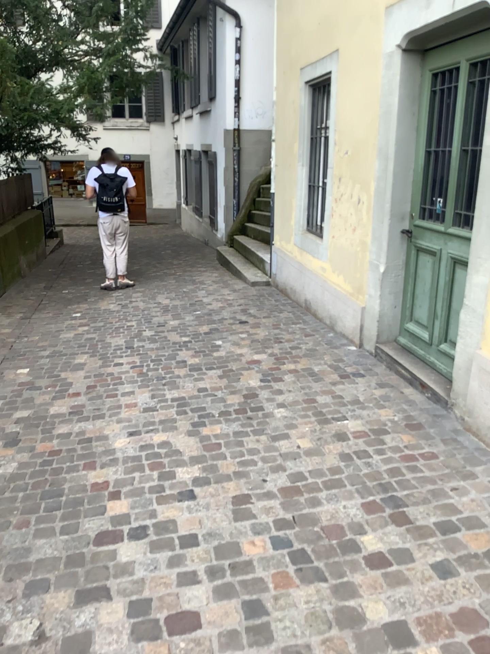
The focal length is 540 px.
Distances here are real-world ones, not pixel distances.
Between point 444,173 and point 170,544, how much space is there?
2.62 meters

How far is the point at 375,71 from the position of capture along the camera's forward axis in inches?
146

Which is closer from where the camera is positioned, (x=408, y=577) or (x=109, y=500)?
(x=408, y=577)

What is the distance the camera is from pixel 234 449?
9.16 ft

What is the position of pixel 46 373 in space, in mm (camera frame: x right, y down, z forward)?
(-1486, 399, 4043)

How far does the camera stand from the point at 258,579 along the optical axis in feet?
6.21

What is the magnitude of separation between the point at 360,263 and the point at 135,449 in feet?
7.42

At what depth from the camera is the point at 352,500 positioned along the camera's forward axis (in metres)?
2.31

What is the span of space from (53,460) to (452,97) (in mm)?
3018

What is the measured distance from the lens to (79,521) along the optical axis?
7.46 ft

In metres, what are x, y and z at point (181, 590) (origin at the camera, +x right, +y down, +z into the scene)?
(-0.22, 0.94, 1.87)

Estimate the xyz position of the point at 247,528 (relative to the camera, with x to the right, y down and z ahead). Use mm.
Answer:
(14, 839, 2164)

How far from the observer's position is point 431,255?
3.55m

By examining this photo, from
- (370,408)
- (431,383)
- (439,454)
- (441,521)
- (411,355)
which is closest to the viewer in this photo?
(441,521)

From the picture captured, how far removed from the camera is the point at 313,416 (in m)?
3.13

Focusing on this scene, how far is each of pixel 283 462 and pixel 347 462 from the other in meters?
0.31

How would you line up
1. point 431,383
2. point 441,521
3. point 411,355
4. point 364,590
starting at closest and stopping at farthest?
point 364,590, point 441,521, point 431,383, point 411,355

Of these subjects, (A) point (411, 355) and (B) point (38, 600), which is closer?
(B) point (38, 600)

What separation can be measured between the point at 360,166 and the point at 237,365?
1.78 metres

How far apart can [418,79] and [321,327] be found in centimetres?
213

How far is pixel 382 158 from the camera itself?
375 centimetres

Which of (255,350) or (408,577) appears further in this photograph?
(255,350)

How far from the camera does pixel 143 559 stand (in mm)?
2025
